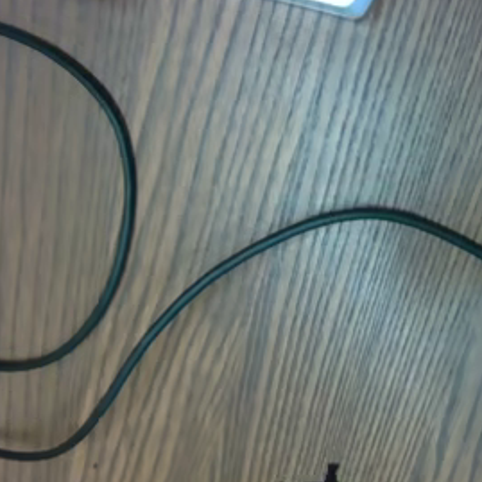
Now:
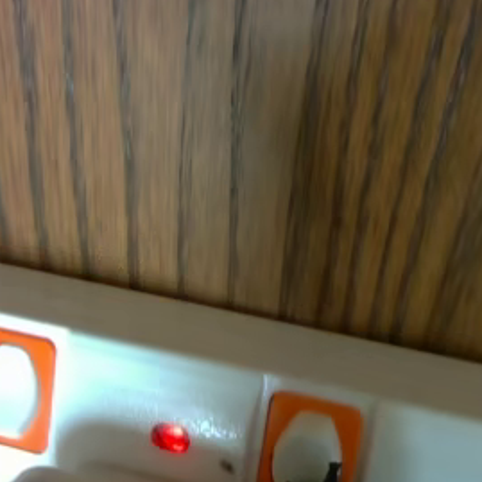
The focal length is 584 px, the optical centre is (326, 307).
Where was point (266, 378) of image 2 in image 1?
out of view
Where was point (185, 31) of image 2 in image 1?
out of view
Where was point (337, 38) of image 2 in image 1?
out of view
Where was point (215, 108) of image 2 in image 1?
out of view
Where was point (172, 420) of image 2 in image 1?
out of view
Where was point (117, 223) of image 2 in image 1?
out of view
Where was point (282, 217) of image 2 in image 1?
out of view
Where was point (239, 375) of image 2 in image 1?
out of view
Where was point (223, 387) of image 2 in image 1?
out of view
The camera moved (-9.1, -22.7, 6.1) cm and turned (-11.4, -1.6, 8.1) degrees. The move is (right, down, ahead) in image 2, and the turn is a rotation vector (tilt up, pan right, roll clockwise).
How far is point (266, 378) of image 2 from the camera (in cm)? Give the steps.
In image 1: out of view, so can't triangulate
Depth by eye ≈ 9.4 cm
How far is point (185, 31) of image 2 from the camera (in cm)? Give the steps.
In image 1: out of view, so can't triangulate
Depth by eye ≈ 8.8 cm
